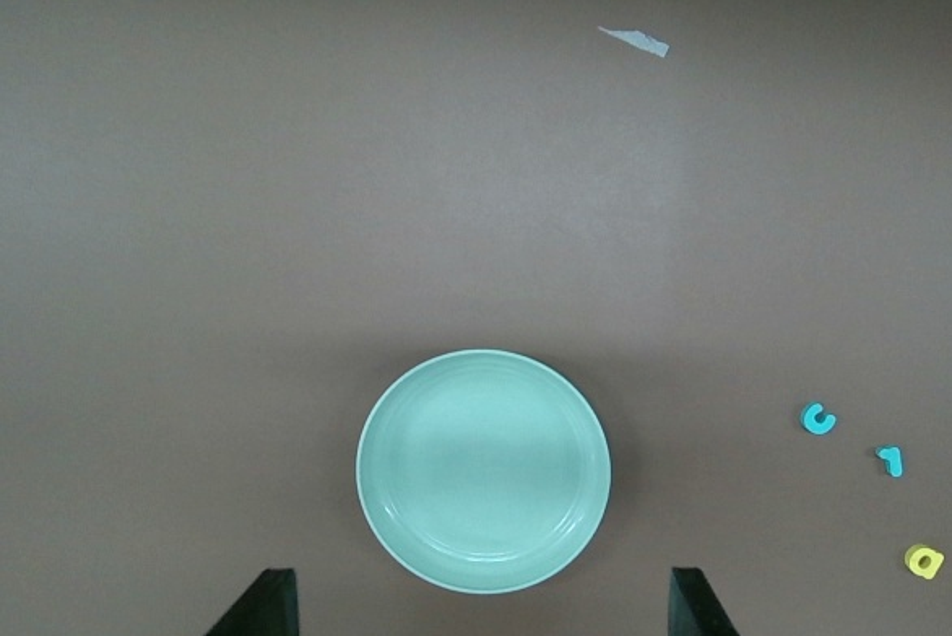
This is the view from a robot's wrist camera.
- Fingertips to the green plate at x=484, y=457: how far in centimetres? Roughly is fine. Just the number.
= 35
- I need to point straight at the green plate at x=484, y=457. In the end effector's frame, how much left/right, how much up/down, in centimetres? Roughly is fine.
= left 2 and down 6
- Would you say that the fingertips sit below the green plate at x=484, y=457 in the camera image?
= yes
